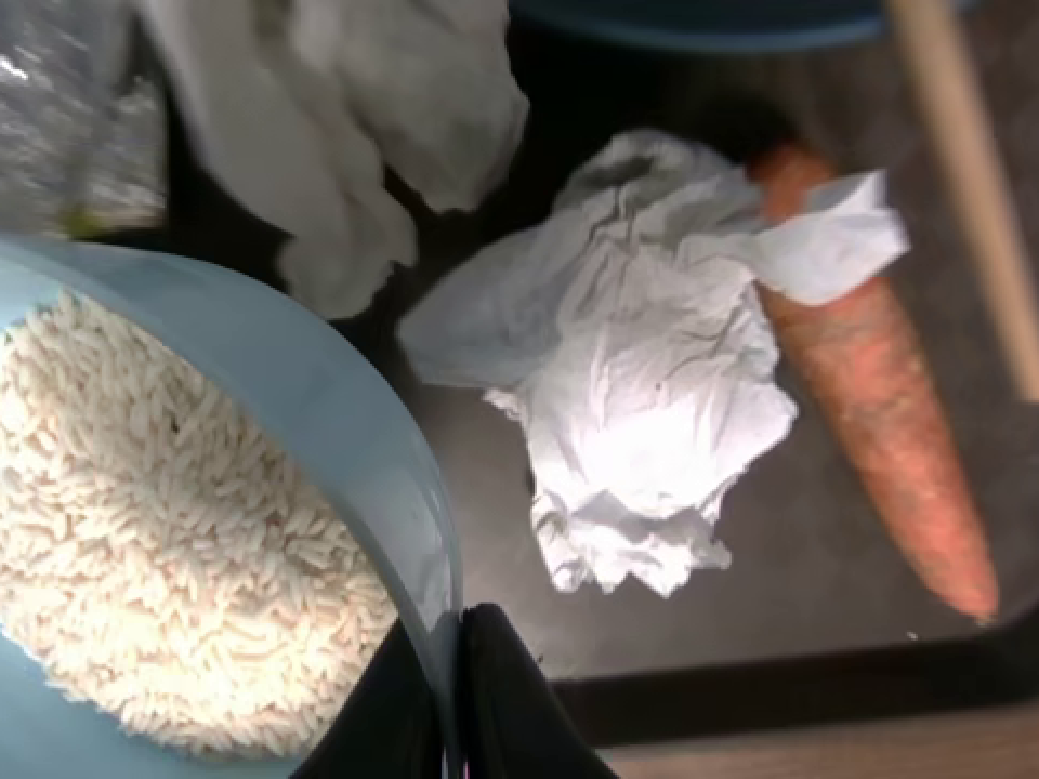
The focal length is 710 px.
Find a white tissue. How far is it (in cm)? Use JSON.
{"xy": [596, 321], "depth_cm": 13.4}
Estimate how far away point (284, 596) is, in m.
0.112
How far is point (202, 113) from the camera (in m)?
0.105
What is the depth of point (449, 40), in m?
0.107
